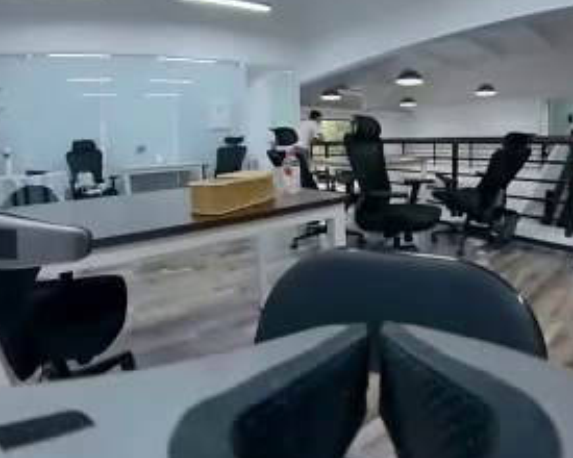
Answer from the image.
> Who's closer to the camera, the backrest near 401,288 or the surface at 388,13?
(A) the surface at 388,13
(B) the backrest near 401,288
(B)
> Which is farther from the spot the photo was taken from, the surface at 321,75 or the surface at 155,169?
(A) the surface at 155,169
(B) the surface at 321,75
(B)
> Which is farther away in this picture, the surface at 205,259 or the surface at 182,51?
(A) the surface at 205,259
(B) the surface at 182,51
(B)
